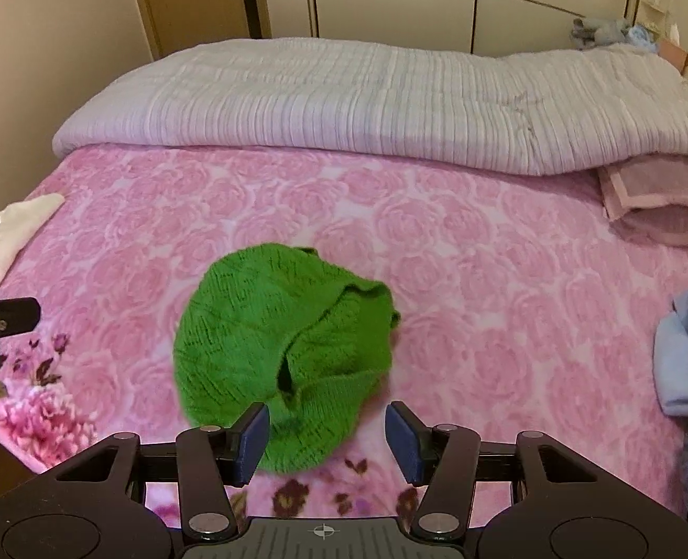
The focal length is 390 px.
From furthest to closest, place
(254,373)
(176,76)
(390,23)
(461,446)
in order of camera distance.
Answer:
(390,23)
(176,76)
(254,373)
(461,446)

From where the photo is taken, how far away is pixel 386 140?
31.44 inches

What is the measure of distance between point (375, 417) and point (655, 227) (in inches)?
28.71

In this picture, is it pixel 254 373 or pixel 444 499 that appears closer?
pixel 444 499

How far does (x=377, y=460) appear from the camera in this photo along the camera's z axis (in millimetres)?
434

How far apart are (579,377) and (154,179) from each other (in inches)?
37.75

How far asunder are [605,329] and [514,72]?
2.618 feet

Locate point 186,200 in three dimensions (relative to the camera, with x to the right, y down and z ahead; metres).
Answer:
(-0.335, -0.176, 0.788)

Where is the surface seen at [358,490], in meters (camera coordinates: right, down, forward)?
(0.019, 0.243, 0.411)

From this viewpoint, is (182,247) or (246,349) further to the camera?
(182,247)

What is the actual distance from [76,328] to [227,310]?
12.34 inches

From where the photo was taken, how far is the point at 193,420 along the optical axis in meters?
0.45

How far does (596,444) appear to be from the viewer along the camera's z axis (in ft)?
1.39

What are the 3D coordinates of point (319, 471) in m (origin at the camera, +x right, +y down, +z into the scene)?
(-0.028, 0.227, 0.427)

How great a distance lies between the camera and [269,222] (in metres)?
0.72

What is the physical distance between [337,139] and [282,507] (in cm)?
71.6

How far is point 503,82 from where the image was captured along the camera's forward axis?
0.90 metres

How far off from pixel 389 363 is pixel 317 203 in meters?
0.39

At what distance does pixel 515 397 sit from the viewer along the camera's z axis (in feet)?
1.58

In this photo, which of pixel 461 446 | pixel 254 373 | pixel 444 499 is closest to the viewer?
pixel 444 499

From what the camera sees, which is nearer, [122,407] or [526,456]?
[526,456]

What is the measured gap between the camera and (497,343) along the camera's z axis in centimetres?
54.2

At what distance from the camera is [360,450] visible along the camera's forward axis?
44.5 centimetres
